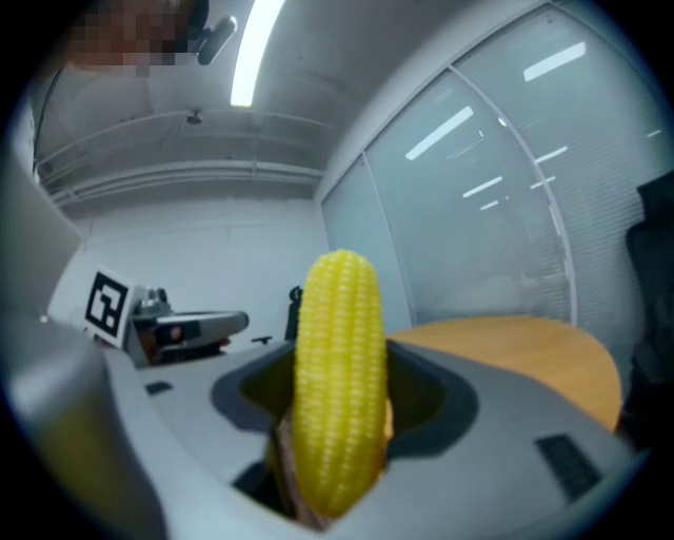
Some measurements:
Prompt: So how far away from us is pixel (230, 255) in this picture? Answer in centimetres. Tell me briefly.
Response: The distance from the camera to pixel (230, 255) is 186.1 cm.

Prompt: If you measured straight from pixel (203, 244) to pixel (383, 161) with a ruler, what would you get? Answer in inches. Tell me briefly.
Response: Pixel (203, 244) and pixel (383, 161) are 92.2 in apart.

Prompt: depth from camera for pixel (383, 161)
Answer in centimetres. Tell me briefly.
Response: The z-distance from the camera to pixel (383, 161) is 125.1 cm.

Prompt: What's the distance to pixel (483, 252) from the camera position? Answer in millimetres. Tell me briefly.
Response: In camera coordinates, pixel (483, 252) has a depth of 721 mm.

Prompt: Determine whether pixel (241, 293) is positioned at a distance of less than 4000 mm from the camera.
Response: yes

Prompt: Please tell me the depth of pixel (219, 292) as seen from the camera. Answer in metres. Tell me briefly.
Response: The depth of pixel (219, 292) is 1.717 m.

